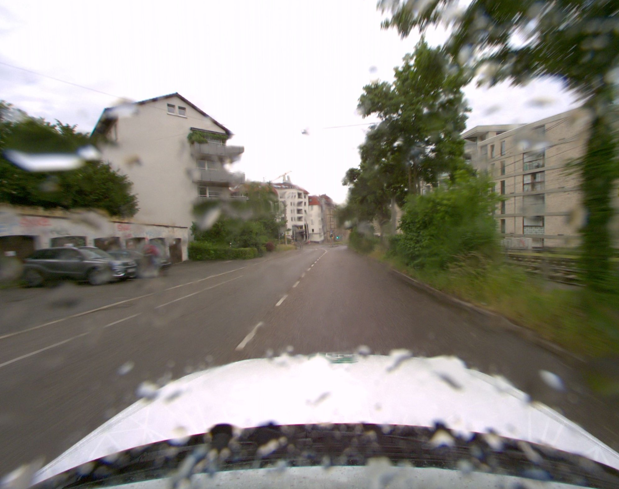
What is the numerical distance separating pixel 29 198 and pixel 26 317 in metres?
17.3

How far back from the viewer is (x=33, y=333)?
6.22 m

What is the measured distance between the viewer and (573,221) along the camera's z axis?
447cm

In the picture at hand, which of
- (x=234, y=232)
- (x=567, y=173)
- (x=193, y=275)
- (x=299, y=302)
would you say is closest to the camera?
(x=567, y=173)

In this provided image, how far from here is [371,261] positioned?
21.0m

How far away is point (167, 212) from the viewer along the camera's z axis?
104 feet

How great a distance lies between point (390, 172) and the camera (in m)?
16.2

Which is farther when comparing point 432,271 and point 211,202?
point 211,202

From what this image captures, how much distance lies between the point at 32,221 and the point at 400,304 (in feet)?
54.5

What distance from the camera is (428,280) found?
948cm

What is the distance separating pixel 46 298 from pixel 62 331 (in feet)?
15.9

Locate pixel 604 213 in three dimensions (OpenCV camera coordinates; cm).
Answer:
(434, -44, 412)

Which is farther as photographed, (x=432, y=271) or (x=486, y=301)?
(x=432, y=271)

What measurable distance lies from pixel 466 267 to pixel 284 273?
10049 millimetres

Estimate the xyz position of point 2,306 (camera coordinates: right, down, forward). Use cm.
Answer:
(-842, 169, 893)

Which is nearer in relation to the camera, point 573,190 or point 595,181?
point 595,181

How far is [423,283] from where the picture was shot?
9.61 meters

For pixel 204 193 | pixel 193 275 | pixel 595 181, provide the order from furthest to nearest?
pixel 204 193 → pixel 193 275 → pixel 595 181

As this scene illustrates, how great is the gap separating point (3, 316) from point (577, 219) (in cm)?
1206

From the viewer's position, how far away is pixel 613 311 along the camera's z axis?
3.99 m

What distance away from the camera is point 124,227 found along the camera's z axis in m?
20.5

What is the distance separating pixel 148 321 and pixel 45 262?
31.6 feet

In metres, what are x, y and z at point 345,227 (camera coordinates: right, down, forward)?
(9.23, -4.21, 73.96)
